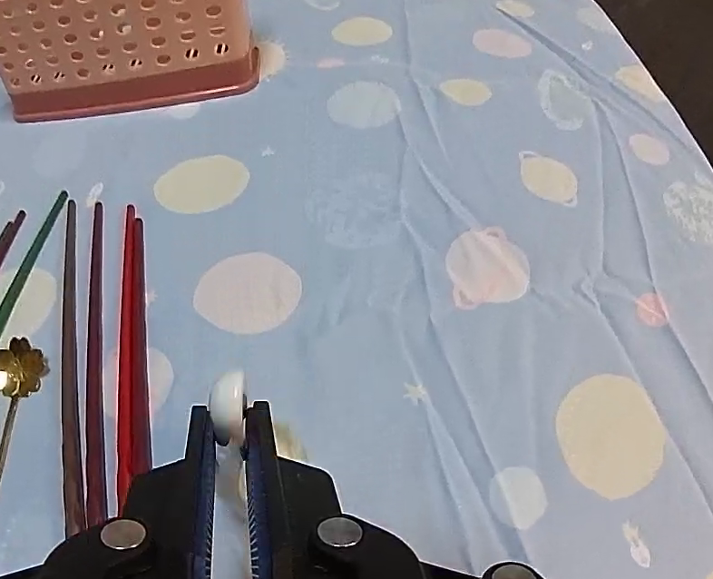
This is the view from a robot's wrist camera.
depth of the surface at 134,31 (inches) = 12
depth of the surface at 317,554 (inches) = 3
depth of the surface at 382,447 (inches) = 8
